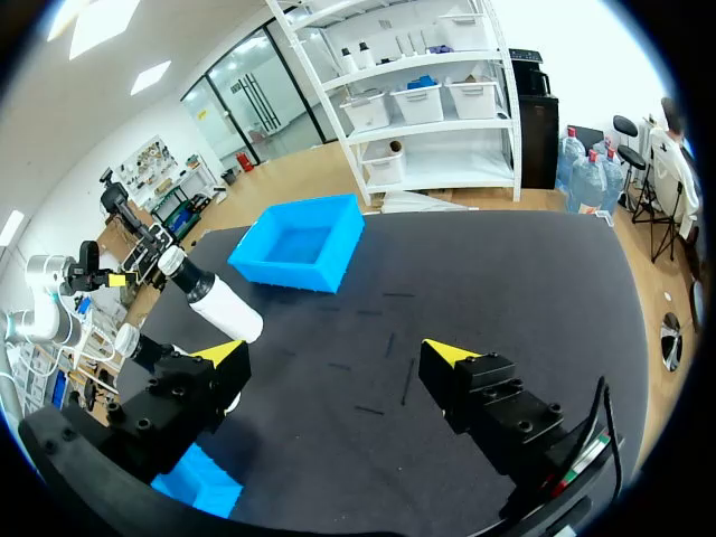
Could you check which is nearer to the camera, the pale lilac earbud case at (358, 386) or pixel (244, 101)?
I can't spot any pale lilac earbud case.

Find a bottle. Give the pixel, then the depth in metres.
(214, 295), 0.29 m

